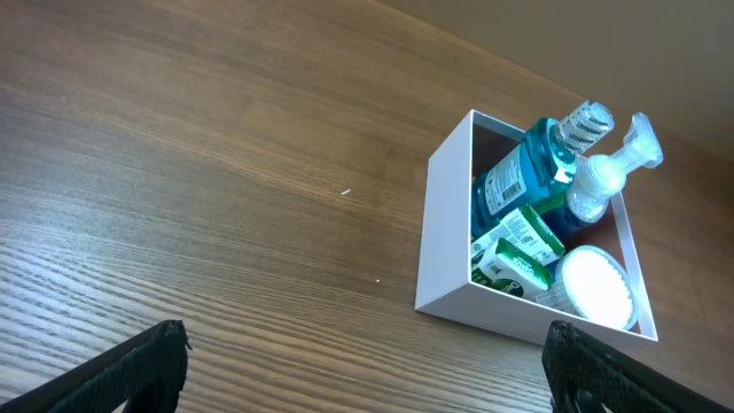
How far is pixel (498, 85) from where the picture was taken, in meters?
About 0.578 m from the camera.

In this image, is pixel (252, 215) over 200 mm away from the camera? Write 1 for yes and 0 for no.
1

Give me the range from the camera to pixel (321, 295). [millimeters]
Roughly 330 mm from the viewpoint.

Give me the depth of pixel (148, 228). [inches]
12.1 in.

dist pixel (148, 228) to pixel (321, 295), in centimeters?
Around 15.5 cm.

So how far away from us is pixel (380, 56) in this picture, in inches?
Roughly 20.2 in from the viewpoint.

